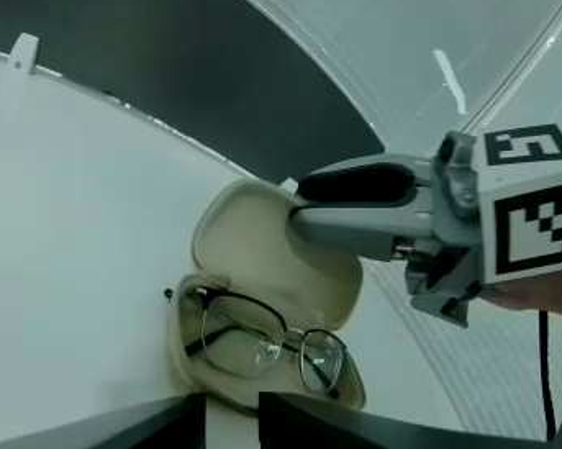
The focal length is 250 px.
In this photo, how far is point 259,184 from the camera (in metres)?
0.184

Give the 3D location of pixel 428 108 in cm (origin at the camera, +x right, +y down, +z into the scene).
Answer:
(39.6, -31.5, 62.7)

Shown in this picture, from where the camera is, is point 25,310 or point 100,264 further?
point 100,264

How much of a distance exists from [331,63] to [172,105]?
322mm

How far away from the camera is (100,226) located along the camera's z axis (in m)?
0.158

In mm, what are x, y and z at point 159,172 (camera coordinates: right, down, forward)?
(-151, -71, 295)

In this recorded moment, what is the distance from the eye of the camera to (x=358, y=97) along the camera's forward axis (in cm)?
54.6

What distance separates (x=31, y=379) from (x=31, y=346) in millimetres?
16

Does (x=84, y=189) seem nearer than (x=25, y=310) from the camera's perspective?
No

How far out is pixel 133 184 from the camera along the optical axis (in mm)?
234

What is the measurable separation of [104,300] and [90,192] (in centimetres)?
11.3

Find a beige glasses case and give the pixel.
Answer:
(274, 292)

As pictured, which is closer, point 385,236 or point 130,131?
point 385,236

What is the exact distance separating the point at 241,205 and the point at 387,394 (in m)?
0.331

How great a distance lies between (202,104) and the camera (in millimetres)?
424

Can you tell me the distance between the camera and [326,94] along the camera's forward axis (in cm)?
49.7

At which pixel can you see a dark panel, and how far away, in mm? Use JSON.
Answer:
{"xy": [185, 49], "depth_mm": 362}

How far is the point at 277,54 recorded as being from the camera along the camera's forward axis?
42.1cm

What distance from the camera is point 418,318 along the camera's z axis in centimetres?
60.2
